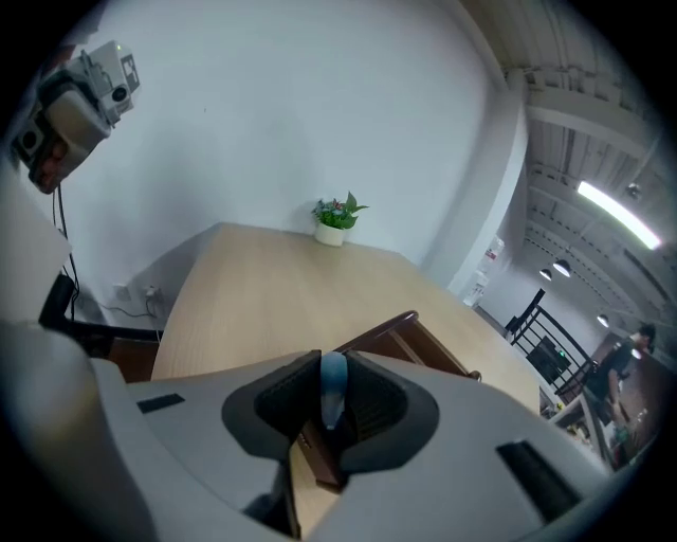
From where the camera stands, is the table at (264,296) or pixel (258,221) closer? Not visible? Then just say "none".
I'd say the table at (264,296).
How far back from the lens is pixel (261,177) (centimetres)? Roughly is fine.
The camera is 52 cm from pixel (261,177).
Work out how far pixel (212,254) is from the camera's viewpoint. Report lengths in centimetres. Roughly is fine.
Around 35 cm.
